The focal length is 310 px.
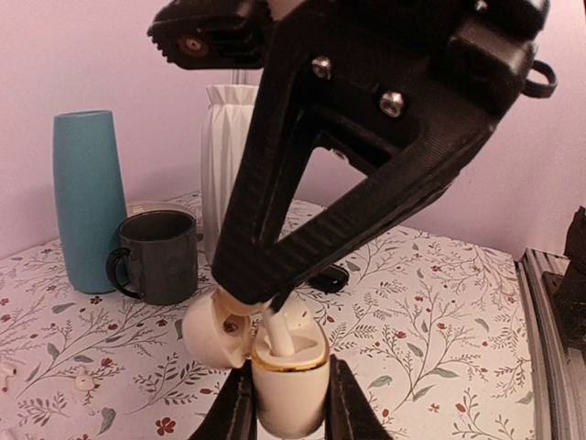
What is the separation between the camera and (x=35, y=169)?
0.398 m

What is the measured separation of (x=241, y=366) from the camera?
77 mm

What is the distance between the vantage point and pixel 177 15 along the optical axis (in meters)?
0.105

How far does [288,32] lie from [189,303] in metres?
0.327

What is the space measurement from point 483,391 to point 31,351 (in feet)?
1.462

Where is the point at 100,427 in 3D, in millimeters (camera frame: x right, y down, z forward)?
(-147, 164, 172)

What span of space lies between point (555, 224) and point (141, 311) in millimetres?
732

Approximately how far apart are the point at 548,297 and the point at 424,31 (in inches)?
19.57

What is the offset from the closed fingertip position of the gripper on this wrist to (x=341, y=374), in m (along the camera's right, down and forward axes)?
(0.013, -0.009, -0.017)

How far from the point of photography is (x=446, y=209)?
59.4cm

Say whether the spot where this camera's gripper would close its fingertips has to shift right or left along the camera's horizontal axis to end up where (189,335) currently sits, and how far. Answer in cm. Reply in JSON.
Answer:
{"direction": "left", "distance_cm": 2.7}

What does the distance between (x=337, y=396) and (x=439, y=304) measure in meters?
0.344

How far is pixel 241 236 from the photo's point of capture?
0.077 metres

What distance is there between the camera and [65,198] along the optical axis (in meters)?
0.282

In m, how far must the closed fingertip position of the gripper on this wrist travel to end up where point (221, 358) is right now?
0.030

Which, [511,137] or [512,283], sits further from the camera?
[511,137]

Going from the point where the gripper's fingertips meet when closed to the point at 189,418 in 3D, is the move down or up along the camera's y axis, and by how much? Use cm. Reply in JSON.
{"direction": "down", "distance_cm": 10.6}

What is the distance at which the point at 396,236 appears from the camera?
551 mm

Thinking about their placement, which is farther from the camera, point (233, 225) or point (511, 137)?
point (511, 137)

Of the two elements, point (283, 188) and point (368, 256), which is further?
point (368, 256)

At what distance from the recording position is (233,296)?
0.077 metres

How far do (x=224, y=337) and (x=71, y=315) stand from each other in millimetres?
326

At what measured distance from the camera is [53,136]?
266 mm

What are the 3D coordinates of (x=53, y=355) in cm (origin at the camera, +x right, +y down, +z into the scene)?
(-23.5, 13.9, 22.7)

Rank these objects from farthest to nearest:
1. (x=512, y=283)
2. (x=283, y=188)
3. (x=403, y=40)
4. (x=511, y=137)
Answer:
(x=511, y=137) > (x=512, y=283) > (x=283, y=188) > (x=403, y=40)

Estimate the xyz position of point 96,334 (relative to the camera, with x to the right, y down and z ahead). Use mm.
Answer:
(-204, 125, 269)

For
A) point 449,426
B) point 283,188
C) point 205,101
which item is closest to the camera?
point 283,188
